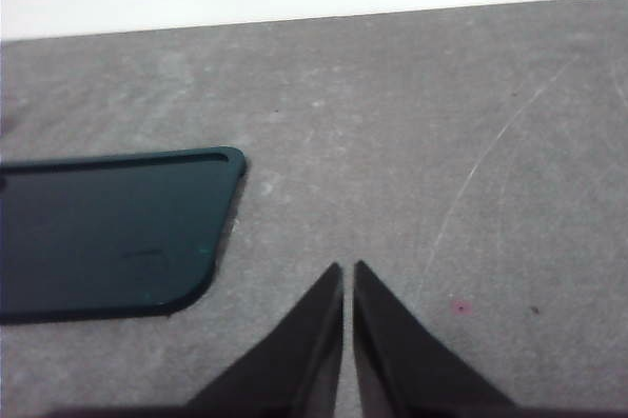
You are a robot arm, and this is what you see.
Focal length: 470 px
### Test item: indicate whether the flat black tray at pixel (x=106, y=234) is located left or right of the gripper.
left

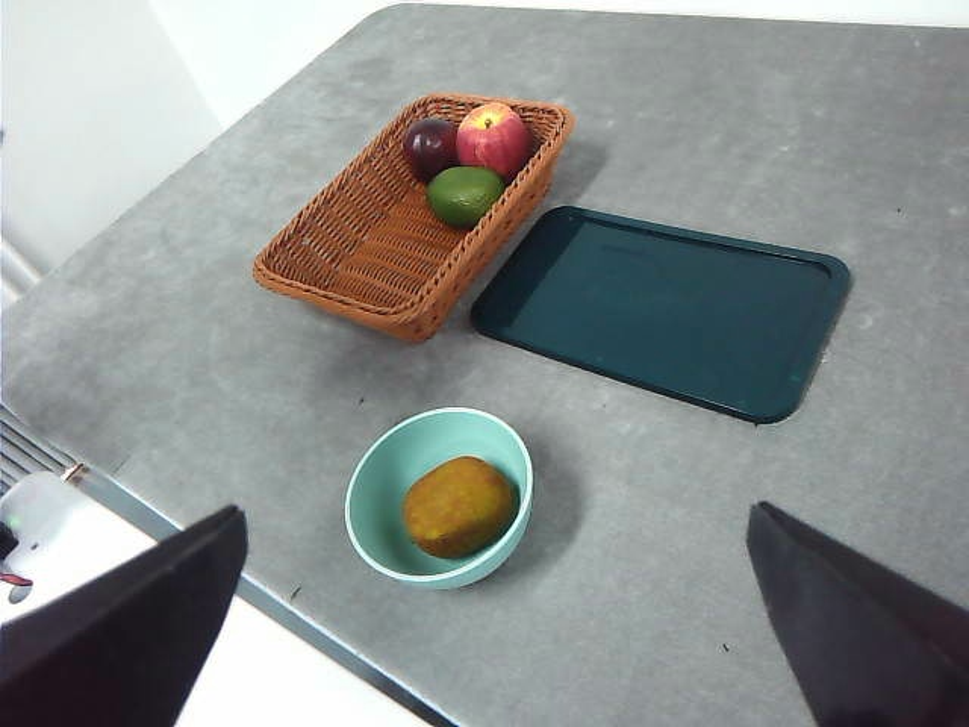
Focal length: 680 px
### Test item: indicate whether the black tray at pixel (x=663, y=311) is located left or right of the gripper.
right

